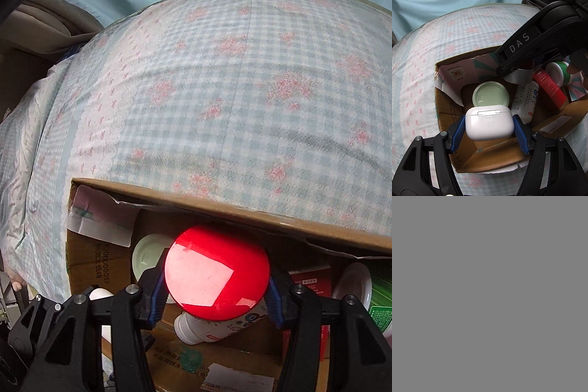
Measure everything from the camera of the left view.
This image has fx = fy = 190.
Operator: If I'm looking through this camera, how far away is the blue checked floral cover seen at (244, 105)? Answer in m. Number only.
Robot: 0.18
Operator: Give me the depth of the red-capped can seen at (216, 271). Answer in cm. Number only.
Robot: 8
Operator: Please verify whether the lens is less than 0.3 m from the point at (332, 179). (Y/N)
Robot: Y.
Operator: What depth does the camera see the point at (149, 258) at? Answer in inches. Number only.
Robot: 7
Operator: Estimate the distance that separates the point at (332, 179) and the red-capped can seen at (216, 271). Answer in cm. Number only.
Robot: 14
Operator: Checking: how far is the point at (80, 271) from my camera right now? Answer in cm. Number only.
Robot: 15
